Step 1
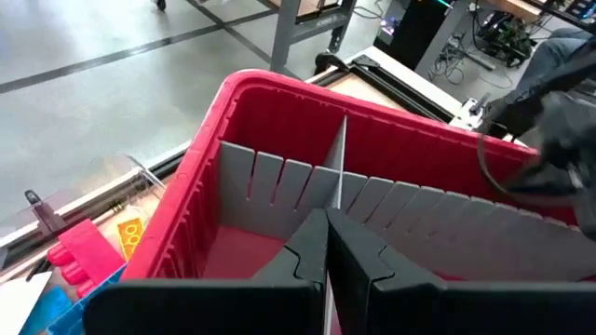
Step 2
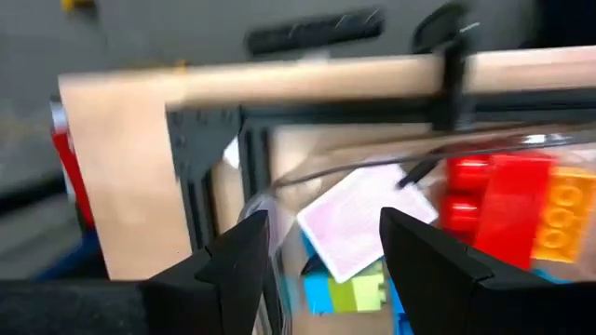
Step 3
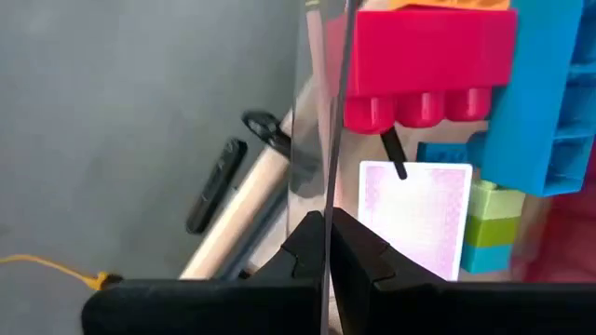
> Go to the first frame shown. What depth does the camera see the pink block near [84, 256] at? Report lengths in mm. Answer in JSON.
{"estimate_mm": 360}
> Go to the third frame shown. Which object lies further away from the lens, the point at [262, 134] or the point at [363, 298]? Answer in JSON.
{"estimate": "point at [262, 134]"}
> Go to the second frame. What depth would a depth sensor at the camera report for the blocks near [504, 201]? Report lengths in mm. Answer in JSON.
{"estimate_mm": 199}
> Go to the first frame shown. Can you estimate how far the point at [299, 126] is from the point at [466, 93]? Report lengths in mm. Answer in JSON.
{"estimate_mm": 2558}
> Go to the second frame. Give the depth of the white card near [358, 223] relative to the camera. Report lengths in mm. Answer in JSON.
{"estimate_mm": 234}
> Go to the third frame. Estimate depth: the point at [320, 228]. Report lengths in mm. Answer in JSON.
{"estimate_mm": 86}
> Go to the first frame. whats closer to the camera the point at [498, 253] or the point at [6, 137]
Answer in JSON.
{"estimate": "point at [498, 253]"}
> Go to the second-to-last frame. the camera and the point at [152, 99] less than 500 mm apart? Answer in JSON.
{"estimate": true}
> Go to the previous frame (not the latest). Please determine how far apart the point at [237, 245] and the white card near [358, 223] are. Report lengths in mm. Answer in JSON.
{"estimate_mm": 172}
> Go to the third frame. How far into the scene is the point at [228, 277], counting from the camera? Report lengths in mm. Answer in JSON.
{"estimate_mm": 281}
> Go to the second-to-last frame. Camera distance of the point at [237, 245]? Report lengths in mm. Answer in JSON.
{"estimate_mm": 74}
